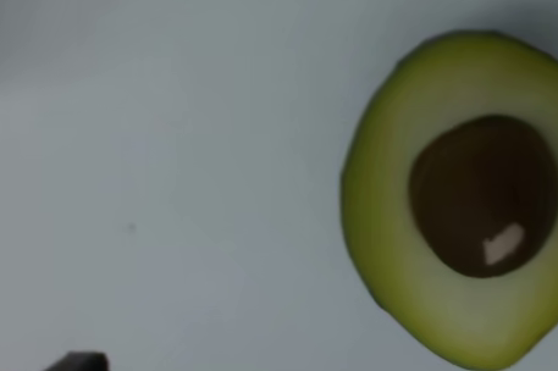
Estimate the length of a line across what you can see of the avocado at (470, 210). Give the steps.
Real span ≈ 7.7 cm
Edges: (410, 332), (548, 57)
Span in the image = sqrt((548 - 410)^2 + (332 - 57)^2) = 308 px
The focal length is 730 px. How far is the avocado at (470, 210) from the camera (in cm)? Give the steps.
Depth = focal length * real span / span in the image = 730 * 7.7 / 308 = 18.2 cm
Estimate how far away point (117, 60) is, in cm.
24.5
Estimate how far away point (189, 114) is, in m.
0.243
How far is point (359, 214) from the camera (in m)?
0.186
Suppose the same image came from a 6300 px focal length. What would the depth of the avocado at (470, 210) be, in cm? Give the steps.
Depth = focal length * real span / span in the image = 6300 * 7.7 / 308 = 157.5 cm
